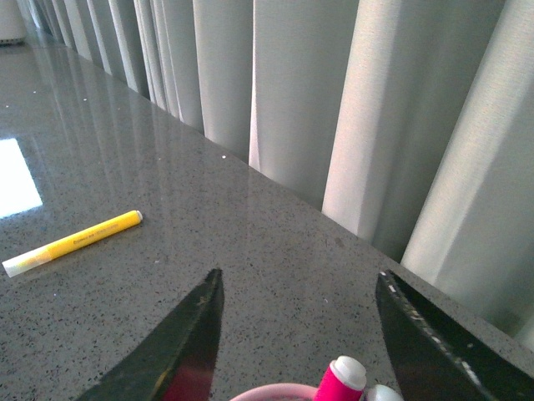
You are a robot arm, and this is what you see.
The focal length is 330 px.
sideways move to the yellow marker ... 0.217 m left
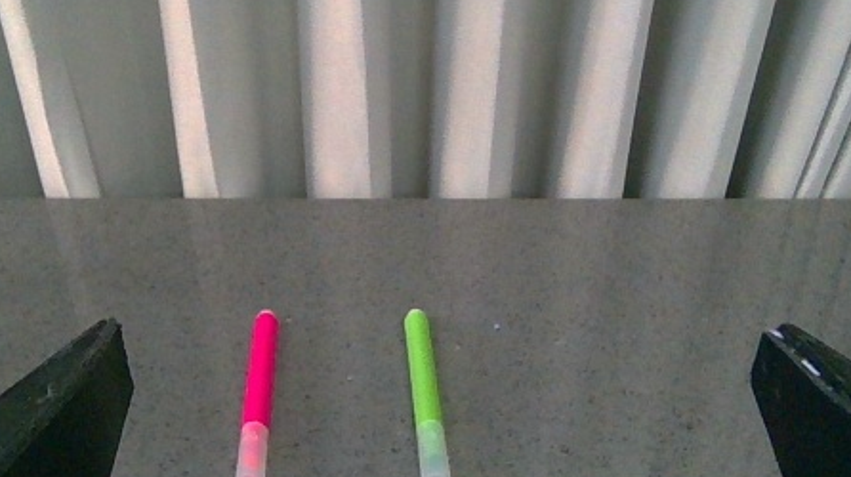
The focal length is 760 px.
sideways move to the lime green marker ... 0.026 m right
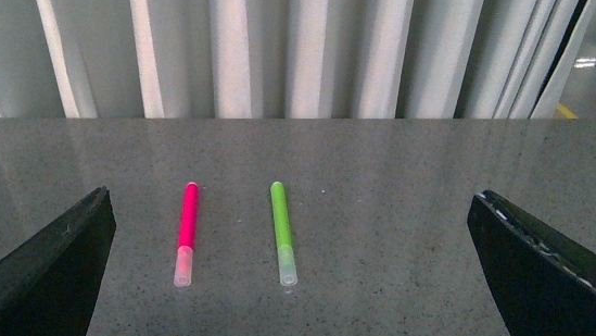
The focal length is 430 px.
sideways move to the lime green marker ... 0.026 m right
